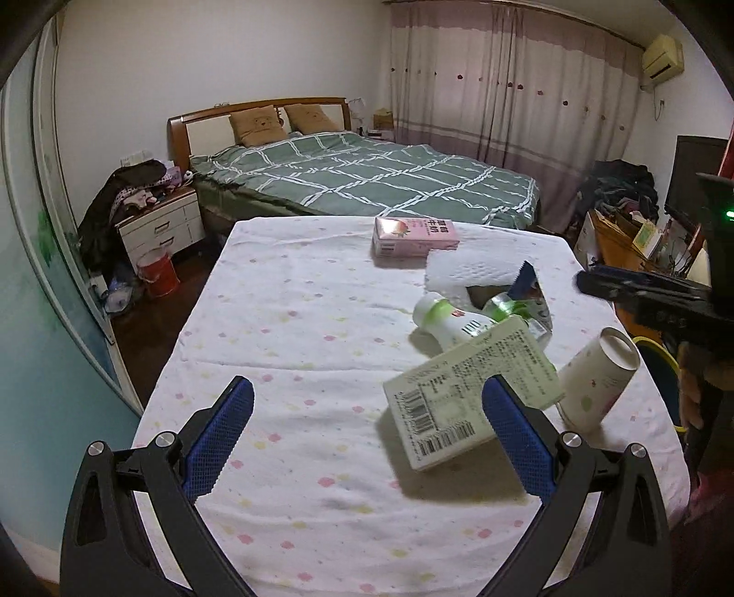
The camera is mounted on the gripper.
Point to the pink milk carton, then give the depth in centimeters. If something is missing from the image, reply "can't see it". -> column 415, row 236, 38.1cm
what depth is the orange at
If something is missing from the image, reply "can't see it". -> can't see it
Determine whether the white paper towel or pixel column 311, row 113 is closer to the camera. If something is missing from the image, reply "can't see it". -> the white paper towel
Find the green checked cover. Give the pixel, then the depth in centimeters. If something is missing from the image, reply "can't see it". -> column 376, row 179, 132.3cm
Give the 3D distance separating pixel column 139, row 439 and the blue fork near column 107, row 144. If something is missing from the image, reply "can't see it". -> can't see it
Where in the image do you see a white nightstand, and how far from the camera (in centimeters)? If something is missing from the image, reply "can't see it". -> column 160, row 229, 137.7cm
